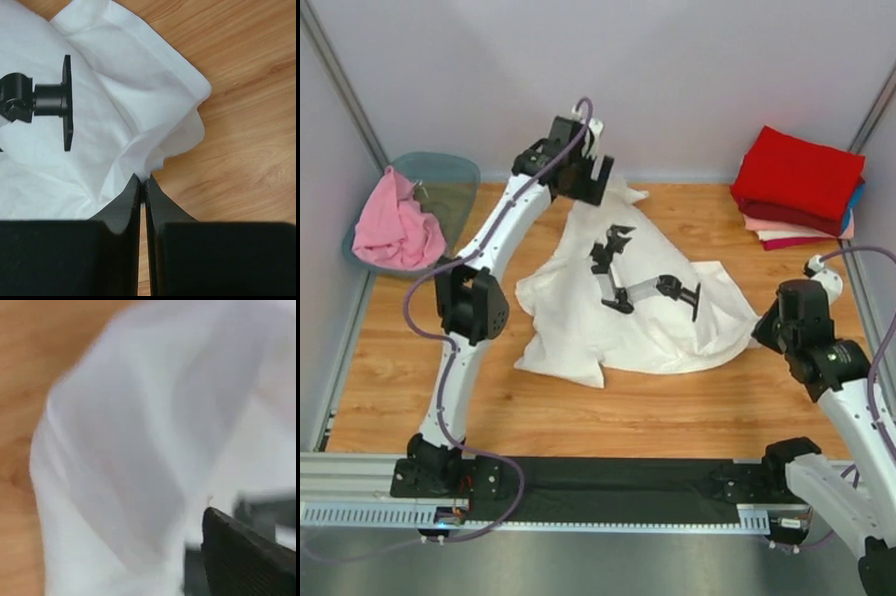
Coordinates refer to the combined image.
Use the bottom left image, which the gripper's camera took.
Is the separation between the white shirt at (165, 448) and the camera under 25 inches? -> yep
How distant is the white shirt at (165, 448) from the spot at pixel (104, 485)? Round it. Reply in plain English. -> My estimate is 2 inches.
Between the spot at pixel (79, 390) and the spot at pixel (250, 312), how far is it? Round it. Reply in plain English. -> approx 5 inches
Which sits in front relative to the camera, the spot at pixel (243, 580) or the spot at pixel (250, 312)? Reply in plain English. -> The spot at pixel (243, 580) is in front.
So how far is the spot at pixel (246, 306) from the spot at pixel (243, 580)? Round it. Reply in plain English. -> approx 10 inches
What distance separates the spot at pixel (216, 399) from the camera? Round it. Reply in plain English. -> I'd estimate 13 inches.
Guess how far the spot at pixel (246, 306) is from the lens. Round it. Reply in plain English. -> Approximately 13 inches.
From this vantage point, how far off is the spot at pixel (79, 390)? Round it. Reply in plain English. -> Approximately 13 inches.
